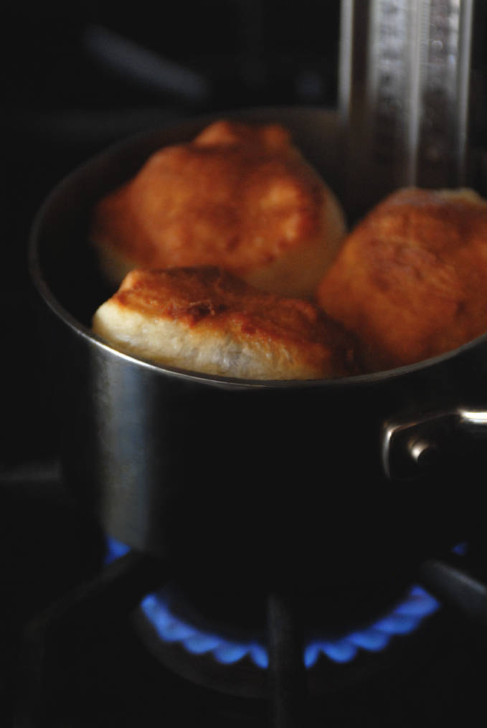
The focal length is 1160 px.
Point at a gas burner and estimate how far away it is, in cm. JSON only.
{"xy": [248, 646], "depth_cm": 40.5}
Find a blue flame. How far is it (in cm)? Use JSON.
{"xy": [257, 652], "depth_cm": 40.3}
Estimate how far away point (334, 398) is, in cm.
31.9
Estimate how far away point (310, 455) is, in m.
0.326
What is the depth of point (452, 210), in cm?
40.2
